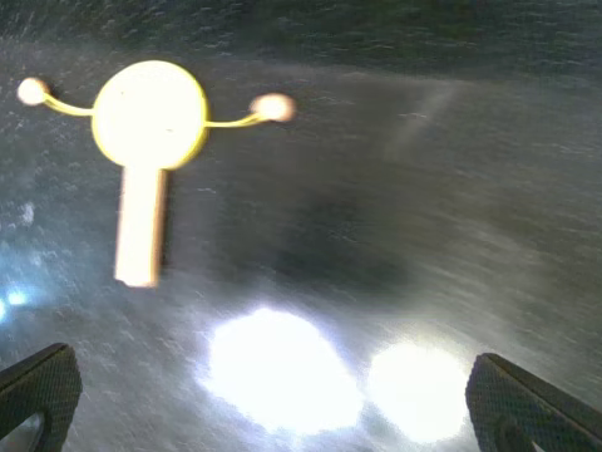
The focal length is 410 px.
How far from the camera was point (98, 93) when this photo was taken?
0.644 feet

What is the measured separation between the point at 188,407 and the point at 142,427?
0.025 meters

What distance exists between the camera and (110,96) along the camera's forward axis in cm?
18.7

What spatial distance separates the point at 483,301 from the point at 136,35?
0.205m

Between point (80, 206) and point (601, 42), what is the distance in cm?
24.7

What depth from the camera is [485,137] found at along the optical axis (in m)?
0.187

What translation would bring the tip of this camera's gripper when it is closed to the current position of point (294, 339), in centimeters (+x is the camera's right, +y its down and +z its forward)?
(0.3, 2.0, 8.8)

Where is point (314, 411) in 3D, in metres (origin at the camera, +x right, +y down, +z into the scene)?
(0.006, 0.084, 0.186)

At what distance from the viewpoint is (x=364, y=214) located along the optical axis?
0.188 m

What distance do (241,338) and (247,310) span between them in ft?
0.043

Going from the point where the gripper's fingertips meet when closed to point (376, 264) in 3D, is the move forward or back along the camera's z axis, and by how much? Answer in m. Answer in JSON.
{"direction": "forward", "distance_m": 0.088}

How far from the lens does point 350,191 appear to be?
188 millimetres

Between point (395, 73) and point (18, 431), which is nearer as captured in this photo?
point (18, 431)

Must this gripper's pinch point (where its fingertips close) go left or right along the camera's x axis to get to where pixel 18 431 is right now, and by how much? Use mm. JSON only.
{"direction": "left", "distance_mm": 46}

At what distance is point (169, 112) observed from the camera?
18.6 centimetres

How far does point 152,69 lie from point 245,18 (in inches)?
1.97

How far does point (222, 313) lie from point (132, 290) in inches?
1.79

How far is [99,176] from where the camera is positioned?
0.638 feet

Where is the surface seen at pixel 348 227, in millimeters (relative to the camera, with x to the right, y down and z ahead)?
(21, 1, 188)

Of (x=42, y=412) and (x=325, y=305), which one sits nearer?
(x=42, y=412)

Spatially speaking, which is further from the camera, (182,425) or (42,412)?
(182,425)

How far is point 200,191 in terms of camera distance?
191 millimetres

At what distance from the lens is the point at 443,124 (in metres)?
0.187

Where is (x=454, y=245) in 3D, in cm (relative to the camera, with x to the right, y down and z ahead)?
(6.8, 0.9, 18.6)

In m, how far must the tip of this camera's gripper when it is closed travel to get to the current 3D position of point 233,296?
0.093
